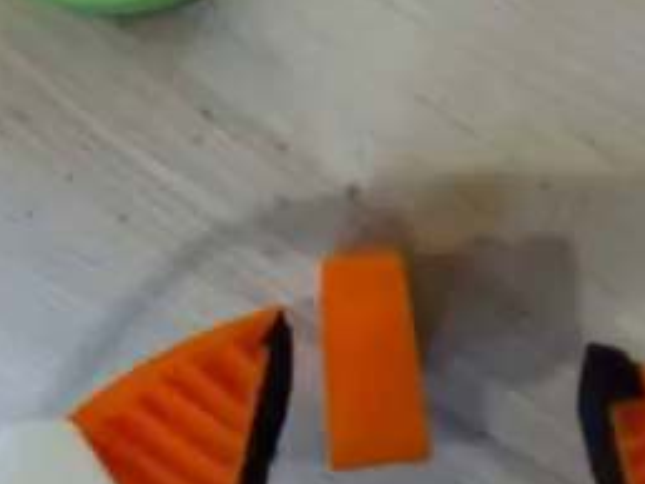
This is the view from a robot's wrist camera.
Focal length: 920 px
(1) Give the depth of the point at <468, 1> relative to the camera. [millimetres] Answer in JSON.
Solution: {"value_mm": 257}
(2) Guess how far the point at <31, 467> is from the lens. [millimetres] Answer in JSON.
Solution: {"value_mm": 164}
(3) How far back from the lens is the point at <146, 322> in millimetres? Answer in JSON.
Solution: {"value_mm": 263}
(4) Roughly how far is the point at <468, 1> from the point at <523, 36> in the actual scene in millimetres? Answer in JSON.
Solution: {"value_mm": 18}
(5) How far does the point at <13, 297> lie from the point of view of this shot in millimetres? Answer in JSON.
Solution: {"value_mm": 265}
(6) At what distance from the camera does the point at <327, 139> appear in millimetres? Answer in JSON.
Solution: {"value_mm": 259}
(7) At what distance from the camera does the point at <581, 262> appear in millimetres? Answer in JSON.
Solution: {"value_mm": 256}
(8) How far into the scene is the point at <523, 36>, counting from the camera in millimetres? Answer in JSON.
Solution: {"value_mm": 256}
